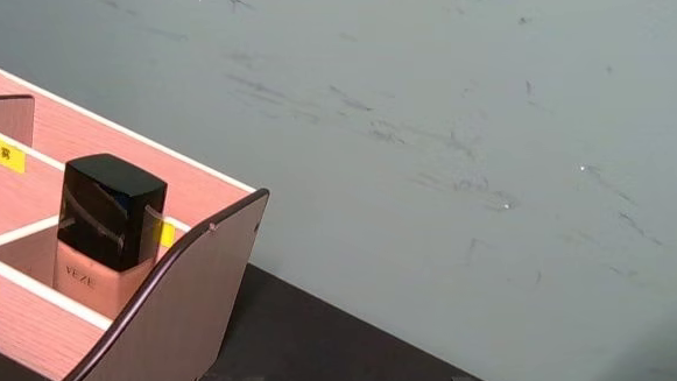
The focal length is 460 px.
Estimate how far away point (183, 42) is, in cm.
41.9
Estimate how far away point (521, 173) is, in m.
0.376
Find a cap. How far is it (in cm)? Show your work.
Position in the image: (112, 199)
Edges: (105, 264), (118, 158)
Span in pixels = sqrt((118 - 105)^2 + (264 - 158)^2) = 107 px
True span: about 4.9 cm
Depth = focal length * true span / span in pixels = 460 * 4.9 / 107 = 21.1 cm
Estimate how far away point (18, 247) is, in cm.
21.8
